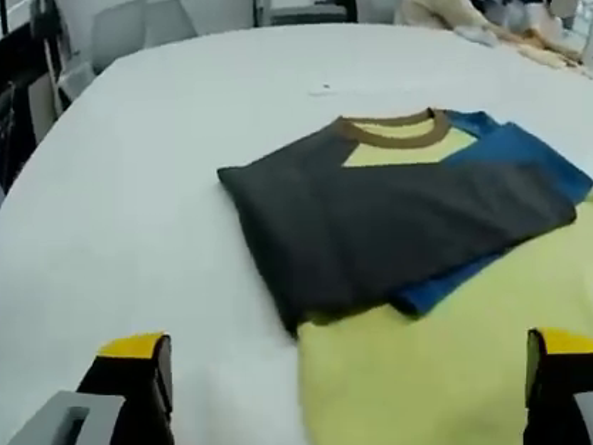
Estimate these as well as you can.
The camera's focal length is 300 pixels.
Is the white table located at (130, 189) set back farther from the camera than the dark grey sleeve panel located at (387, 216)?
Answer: yes
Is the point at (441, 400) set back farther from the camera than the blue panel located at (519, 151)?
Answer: no
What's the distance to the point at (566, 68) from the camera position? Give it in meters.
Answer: 0.727 m
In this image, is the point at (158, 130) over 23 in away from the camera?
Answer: no
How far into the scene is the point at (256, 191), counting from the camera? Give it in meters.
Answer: 0.231 m
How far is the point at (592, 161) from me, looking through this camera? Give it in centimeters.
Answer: 25.7 cm
